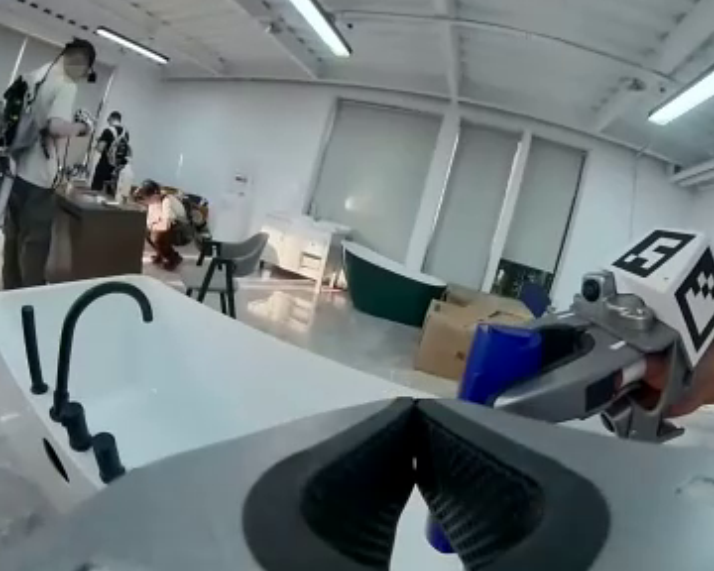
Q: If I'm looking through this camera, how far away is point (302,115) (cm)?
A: 396.3 centimetres
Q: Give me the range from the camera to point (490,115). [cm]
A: 321.3 centimetres
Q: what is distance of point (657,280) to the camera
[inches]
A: 5.2 inches
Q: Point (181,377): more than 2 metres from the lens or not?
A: Nope
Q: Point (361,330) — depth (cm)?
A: 298.1 centimetres
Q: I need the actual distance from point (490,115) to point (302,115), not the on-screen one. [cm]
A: 263.7 centimetres
